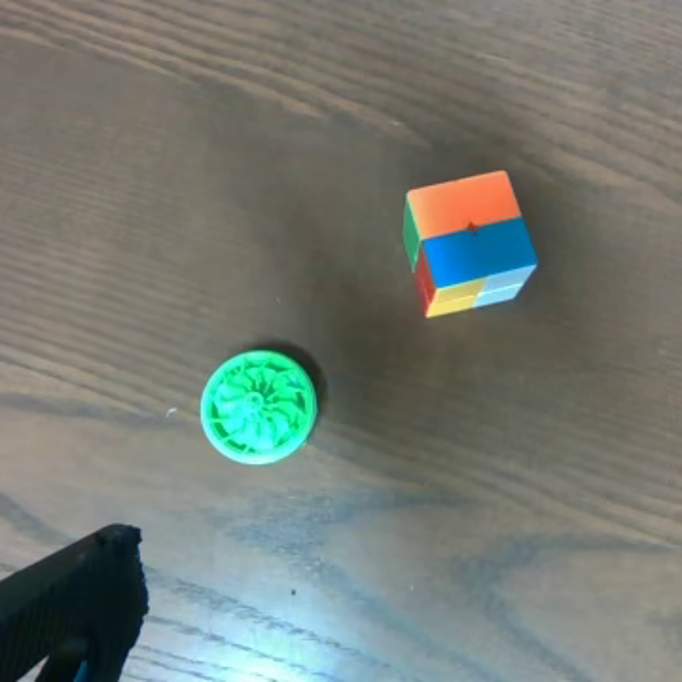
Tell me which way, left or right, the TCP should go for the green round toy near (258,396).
left
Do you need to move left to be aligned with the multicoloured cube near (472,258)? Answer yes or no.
No
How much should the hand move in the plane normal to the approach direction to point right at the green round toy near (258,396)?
Left: 0.077 m; down: 0.073 m
